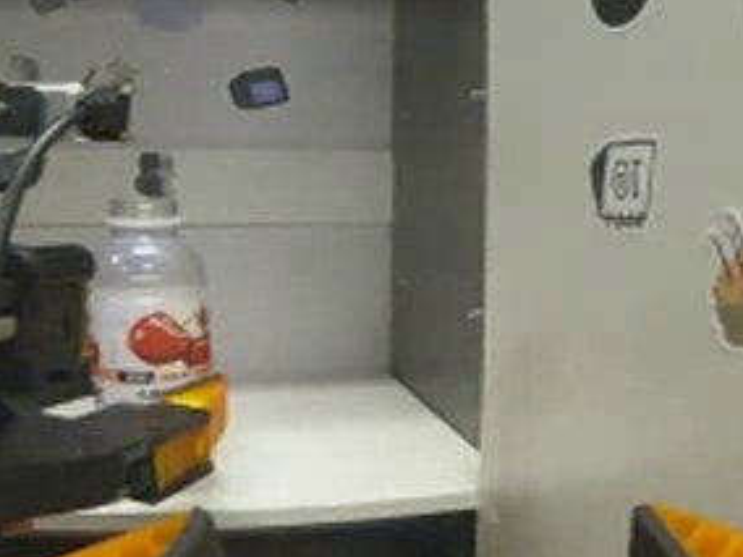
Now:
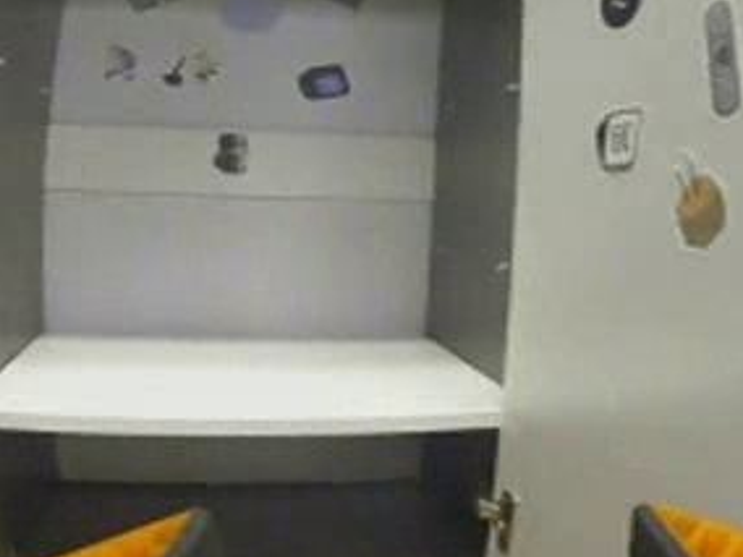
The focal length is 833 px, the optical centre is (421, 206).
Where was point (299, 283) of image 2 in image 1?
[243, 322]
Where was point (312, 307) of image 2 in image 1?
[261, 348]
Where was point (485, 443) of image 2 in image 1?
[462, 523]
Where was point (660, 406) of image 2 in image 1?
hidden
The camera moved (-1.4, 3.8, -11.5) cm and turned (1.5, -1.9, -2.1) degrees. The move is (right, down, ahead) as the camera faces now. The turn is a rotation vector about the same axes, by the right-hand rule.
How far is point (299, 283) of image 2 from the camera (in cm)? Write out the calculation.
Same point in image 1: (243, 322)
Lens distortion: too large to triangulate
Estimated depth ≈ 80.6 cm
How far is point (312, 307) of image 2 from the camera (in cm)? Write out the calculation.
Same point in image 1: (261, 348)
Lens distortion: too large to triangulate
Estimated depth ≈ 80.9 cm
